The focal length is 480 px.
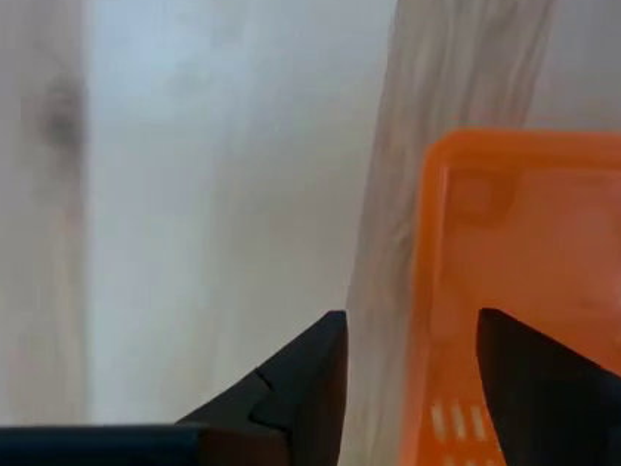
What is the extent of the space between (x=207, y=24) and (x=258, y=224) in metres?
0.06

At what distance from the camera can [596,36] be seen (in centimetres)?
13.8

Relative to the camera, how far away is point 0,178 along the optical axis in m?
0.16

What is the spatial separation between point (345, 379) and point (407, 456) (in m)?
0.11

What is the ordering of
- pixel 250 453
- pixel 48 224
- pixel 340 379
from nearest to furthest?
pixel 250 453 < pixel 340 379 < pixel 48 224

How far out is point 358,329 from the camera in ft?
0.56

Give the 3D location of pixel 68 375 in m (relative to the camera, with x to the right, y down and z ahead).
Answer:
(-0.088, 0.052, 0.185)

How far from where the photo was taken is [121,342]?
179mm

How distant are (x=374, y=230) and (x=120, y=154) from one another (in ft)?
0.28

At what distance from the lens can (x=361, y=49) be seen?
145mm

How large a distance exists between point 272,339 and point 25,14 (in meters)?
0.12

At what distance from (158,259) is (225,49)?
7.2 cm

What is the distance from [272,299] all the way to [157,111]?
7.1 cm

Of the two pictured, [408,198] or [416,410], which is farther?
[416,410]

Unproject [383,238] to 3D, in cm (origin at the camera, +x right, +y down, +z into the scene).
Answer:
(2.5, 0.2, 16.2)

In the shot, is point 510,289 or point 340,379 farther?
point 510,289

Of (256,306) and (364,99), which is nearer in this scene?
(364,99)

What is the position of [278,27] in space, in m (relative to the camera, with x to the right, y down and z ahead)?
(-0.009, -0.061, 0.145)

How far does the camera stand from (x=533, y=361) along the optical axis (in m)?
0.07

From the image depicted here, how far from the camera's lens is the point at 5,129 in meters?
0.16

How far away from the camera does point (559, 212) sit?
5.94 inches

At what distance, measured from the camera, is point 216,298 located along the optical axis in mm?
172

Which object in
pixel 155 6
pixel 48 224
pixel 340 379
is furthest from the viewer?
pixel 48 224
